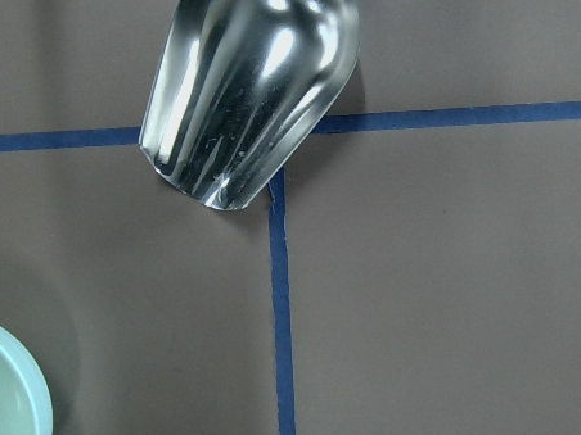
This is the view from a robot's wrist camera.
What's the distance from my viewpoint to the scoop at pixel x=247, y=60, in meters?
0.320 m
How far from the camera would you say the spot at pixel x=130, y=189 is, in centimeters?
35.3 cm
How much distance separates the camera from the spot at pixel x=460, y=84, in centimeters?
33.6 cm
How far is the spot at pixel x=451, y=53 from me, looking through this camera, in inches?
13.2 in
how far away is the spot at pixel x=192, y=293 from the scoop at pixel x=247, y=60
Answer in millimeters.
136 mm
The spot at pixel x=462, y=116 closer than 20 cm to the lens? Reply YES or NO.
NO
